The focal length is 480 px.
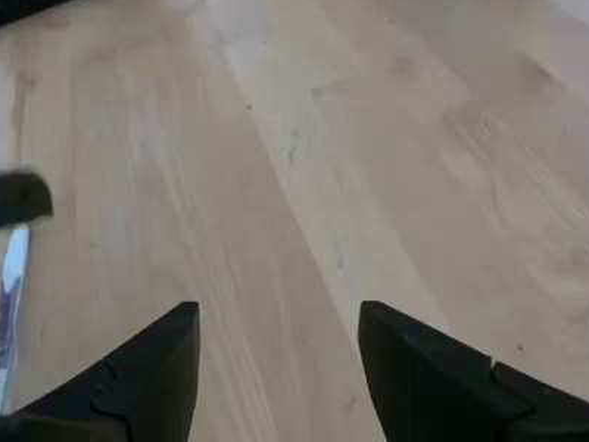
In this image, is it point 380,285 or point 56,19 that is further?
point 56,19

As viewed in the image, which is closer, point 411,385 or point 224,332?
point 411,385

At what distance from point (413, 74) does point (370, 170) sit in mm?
95

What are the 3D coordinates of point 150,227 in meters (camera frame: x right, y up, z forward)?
(-0.093, -0.004, 0.299)

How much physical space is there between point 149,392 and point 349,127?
0.938 feet

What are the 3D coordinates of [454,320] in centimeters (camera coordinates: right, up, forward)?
(7.5, -4.8, 23.6)

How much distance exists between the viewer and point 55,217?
1.041 feet

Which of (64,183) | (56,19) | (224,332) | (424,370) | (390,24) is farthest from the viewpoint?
(56,19)

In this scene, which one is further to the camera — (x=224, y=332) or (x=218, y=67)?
(x=218, y=67)

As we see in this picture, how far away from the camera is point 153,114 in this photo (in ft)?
1.222

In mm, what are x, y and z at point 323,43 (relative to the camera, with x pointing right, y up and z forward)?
(21, 143, 395)

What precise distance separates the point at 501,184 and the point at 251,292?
0.152 metres

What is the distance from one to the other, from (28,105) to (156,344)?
42.0 cm

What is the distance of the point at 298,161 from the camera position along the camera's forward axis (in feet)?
1.037

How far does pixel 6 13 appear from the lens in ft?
1.685

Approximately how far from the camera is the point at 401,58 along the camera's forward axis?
0.366 meters

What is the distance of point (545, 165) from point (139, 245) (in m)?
0.242

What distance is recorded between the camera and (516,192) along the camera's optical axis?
0.277m

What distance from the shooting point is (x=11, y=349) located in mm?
256

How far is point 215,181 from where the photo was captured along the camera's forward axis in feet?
1.035

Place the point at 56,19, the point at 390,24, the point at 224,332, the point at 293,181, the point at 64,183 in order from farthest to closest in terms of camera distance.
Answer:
the point at 56,19
the point at 390,24
the point at 64,183
the point at 293,181
the point at 224,332

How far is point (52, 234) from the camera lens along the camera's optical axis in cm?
30.8

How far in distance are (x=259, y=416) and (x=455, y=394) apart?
16.6cm
